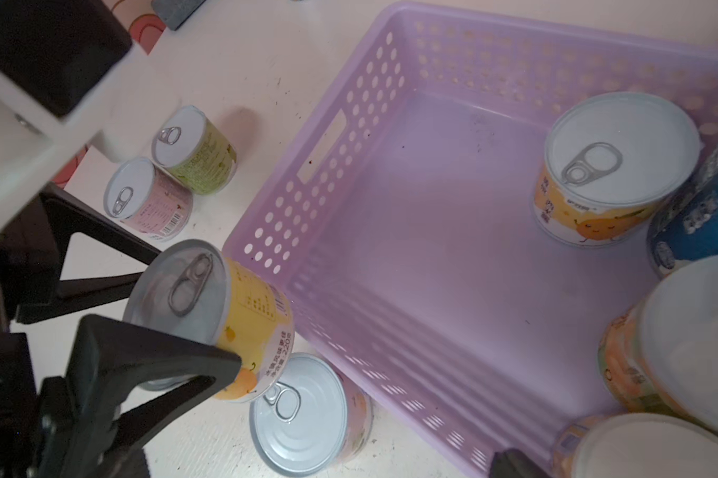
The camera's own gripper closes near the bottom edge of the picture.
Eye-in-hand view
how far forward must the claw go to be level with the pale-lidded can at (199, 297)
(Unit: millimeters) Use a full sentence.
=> The fingertips would come level with the pale-lidded can at (199, 297) after a forward move of 93 mm.
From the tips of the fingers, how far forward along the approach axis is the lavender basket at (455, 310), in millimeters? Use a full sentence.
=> The axial distance from the jaws to the lavender basket at (455, 310) is 179 mm.
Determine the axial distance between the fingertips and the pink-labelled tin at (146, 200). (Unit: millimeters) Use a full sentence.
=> Measured along the approach axis, the fingertips are short of the pink-labelled tin at (146, 200) by 318 mm.
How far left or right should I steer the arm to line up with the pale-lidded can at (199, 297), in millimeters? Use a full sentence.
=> Relative to the jaws, the side-to-side position of the pale-lidded can at (199, 297) is 65 mm left.
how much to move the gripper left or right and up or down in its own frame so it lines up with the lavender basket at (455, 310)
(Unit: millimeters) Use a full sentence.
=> The sideways and vertical offset from the gripper's axis to the lavender basket at (455, 310) is 104 mm right and 68 mm down.
